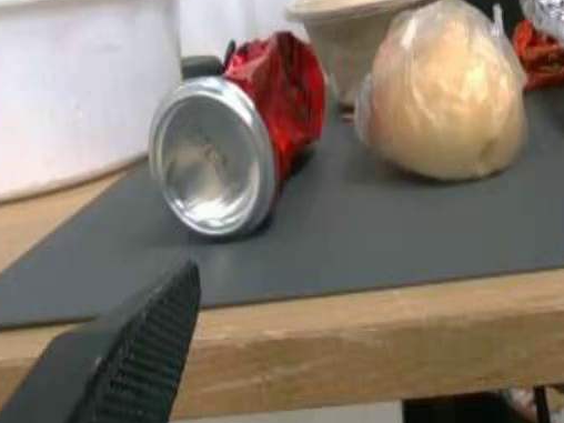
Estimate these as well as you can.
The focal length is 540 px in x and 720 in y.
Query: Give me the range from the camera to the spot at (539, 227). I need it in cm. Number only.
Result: 19.8
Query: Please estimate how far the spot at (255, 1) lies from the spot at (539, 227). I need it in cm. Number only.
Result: 64.8
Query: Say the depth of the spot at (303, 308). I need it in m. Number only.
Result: 0.185
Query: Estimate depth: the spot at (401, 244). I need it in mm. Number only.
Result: 210
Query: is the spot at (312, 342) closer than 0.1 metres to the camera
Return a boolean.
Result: false
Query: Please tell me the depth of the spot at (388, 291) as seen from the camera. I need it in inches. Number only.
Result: 7.2
